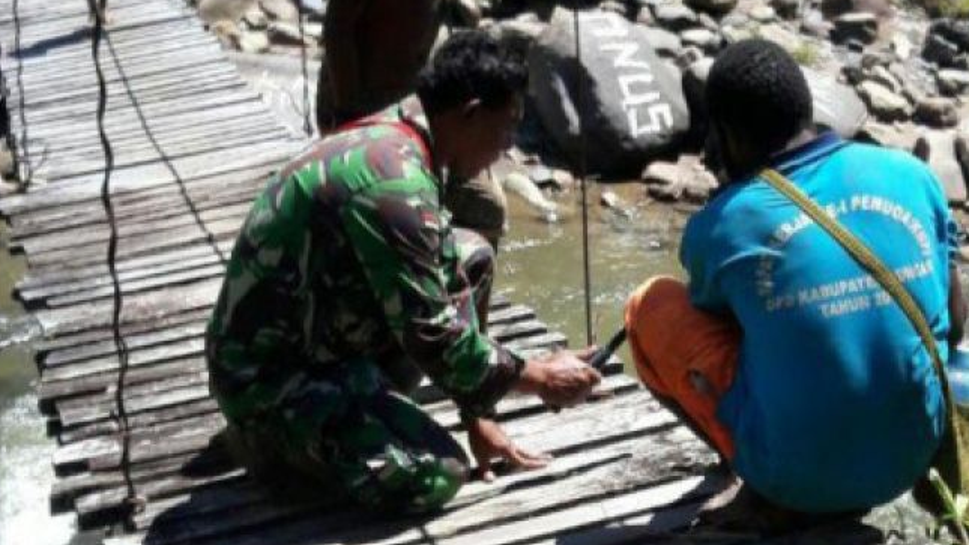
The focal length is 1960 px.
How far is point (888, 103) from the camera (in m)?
7.816
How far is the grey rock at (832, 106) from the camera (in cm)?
741.4
